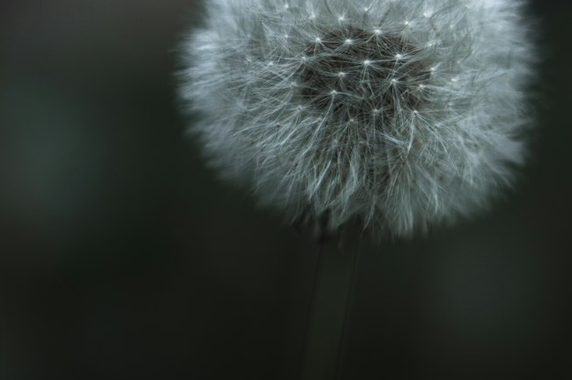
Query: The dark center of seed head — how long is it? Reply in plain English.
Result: It's 1.6 centimeters long.
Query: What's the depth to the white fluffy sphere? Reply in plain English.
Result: Its depth is about 14.4 centimeters.
